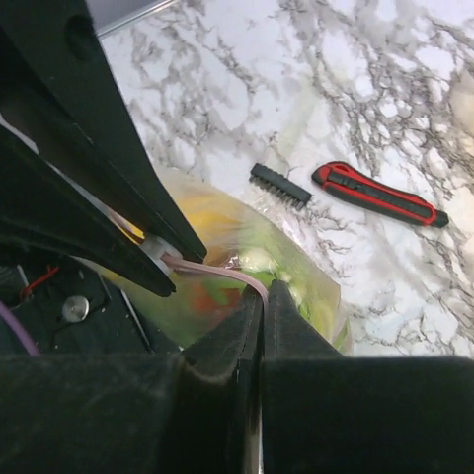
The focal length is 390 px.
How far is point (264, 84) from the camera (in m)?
0.499
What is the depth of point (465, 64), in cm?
50.2
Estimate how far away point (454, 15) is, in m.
0.521
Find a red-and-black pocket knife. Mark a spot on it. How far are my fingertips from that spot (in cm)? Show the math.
Where the fingertips would meet: at (270, 290), depth ≈ 14.9 cm
Red-and-black pocket knife: at (346, 183), depth ≈ 44.2 cm
Forward = object depth − fingertip depth = 44.2 − 14.9 = 29.3 cm
Right of the fingertips ≈ 7.4 cm
Down from the fingertips ≈ -8.3 cm
Distance = √(forward² + right² + down²) = √(29.3² + 7.4² + (-8.3)²) = 31.3 cm
